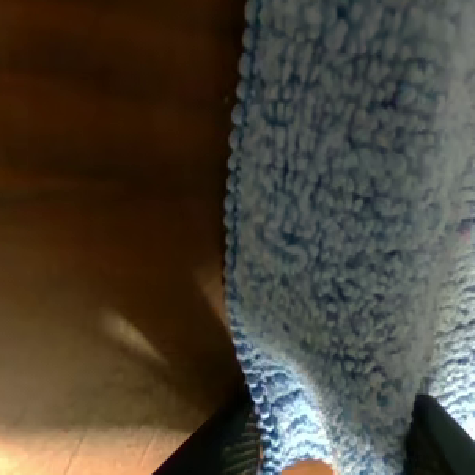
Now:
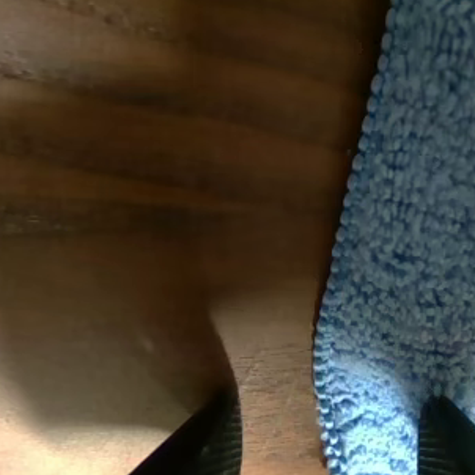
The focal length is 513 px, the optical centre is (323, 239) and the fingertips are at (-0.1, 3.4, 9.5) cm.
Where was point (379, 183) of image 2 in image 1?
[259, 143]
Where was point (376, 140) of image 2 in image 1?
[256, 86]
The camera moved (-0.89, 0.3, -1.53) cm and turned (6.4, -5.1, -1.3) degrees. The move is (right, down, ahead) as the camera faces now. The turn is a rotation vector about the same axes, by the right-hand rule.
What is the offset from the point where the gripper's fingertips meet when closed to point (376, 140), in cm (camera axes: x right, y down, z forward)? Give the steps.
Match in image 1: (256, 86)
Lens distortion: small
Corrected for the turn = (256, 86) rotated by (-6.4, 5.1, 1.3) degrees = (306, 147)
Disparity in x = 306 - 376 = -70 px
Pixels from centre = 306 - 323 = -17 px
Depth = (focal length × move right - pixels from centre × move ahead) / disparity = (513 × (-0.89) - (-17) × (-1.53)) / (-70) = (-456.57 - 26.01) / (-70) = -482.58 / (-70) = 6.9 cm
Right of the camera = (x - centre x) × depth / focal length = (376 - 323) × 6.9 / 513 = 0.7 cm
Down from the camera = (y - centre y) × depth / focal length = (140 - 239) × 6.9 / 513 = -1.3 cm
Offset = (right, down, depth) - fingertips = (0.7, -1.3, 6.9) - (-0.1, 3.4, 9.5) = (0.8, -4.7, -2.6) cm
Between the fingers? no
